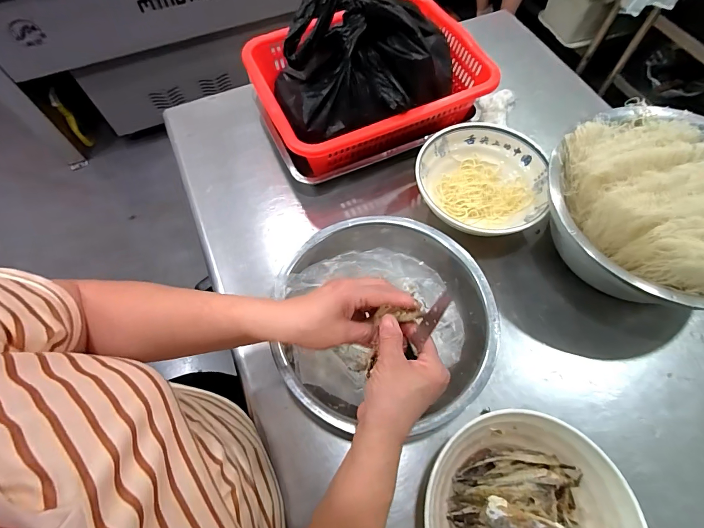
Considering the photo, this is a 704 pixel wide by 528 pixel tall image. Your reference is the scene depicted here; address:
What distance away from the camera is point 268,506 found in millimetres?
411

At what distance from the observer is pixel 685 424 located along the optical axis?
49.0cm

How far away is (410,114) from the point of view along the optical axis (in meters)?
0.582

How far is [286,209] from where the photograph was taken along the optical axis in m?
0.653

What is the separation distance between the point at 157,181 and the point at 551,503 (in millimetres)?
1720

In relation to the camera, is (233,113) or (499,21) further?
(499,21)

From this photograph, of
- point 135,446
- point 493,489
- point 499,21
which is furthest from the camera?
point 499,21

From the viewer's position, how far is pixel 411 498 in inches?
17.99

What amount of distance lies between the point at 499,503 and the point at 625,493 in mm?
136

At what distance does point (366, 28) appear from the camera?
52.9 centimetres

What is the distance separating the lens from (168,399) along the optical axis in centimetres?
29.0

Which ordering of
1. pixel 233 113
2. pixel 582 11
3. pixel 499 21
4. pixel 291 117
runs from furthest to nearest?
pixel 582 11, pixel 499 21, pixel 233 113, pixel 291 117

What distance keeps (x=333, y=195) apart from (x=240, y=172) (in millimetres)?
186

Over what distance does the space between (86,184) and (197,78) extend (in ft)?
2.247

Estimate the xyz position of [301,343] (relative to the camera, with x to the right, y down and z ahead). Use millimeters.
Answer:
(-49, 77, 356)

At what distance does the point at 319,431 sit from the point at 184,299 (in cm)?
26.0

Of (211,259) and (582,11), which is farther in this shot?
(582,11)

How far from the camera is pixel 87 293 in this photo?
0.346 metres

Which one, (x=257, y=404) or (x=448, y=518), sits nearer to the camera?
(x=448, y=518)

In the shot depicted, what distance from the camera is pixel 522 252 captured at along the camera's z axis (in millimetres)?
609

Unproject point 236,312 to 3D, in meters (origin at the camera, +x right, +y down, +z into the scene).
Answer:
(-0.110, 0.046, 0.349)

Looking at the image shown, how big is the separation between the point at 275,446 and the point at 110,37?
1.520 m

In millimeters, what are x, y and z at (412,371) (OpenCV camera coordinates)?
(54, 96, 327)
